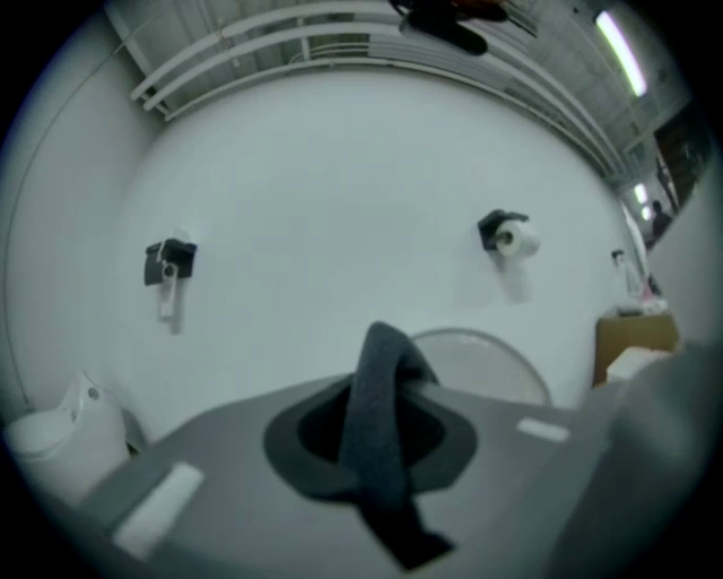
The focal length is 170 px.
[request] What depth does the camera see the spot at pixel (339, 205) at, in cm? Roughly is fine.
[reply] Somewhere near 46 cm.
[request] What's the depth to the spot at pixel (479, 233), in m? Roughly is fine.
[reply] I'd estimate 0.47 m.
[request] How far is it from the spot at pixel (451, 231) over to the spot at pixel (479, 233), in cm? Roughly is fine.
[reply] 11 cm or so.
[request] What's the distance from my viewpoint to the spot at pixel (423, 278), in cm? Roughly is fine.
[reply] 44 cm or so.
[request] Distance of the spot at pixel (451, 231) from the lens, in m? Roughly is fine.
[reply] Depth: 0.47 m.
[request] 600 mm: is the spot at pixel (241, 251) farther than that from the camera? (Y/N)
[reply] N
